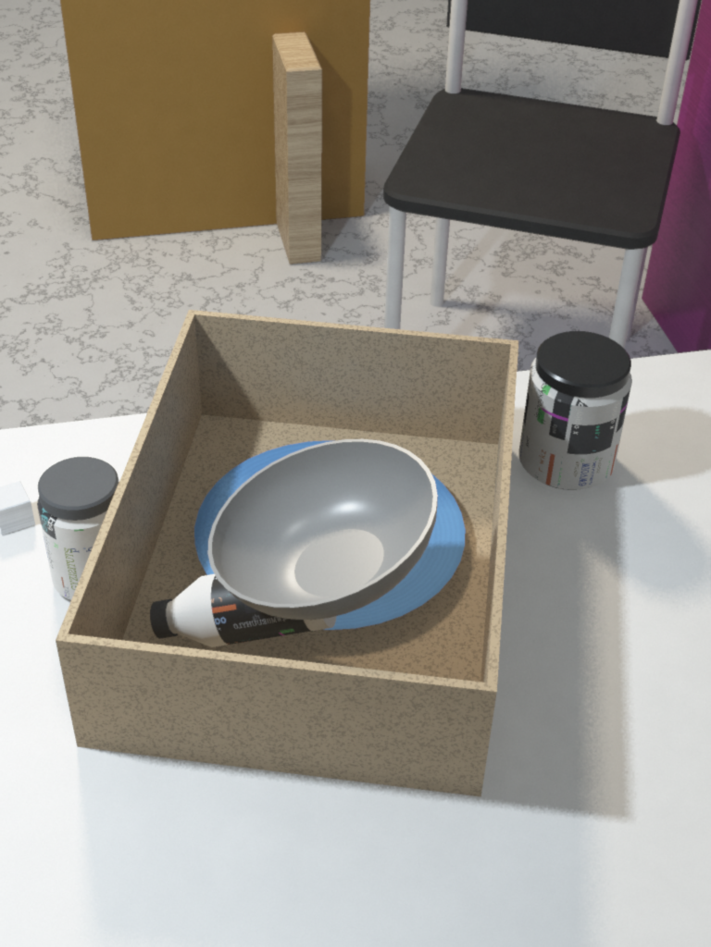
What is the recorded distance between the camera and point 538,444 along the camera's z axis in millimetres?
1152

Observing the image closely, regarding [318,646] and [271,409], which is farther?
[271,409]

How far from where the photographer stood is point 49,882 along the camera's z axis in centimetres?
86.8

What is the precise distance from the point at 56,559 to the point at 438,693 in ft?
1.145

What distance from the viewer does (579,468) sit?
1150mm

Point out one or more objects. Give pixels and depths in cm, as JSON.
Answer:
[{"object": "bowl", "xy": [325, 529], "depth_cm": 99.4}]

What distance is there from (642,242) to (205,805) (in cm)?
131.9

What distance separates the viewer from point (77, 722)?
931 millimetres

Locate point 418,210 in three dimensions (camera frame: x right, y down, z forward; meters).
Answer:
(0.100, -0.417, 2.029)

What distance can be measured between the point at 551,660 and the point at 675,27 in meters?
1.465

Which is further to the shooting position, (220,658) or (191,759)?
(191,759)

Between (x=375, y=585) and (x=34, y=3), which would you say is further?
(x=34, y=3)

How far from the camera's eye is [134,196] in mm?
2715

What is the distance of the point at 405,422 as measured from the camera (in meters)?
1.214

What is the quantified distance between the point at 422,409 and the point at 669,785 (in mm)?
425

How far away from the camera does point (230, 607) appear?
97.8 centimetres

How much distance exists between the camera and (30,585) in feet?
3.515

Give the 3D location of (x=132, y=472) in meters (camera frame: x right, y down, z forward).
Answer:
(-0.174, -0.001, 1.004)
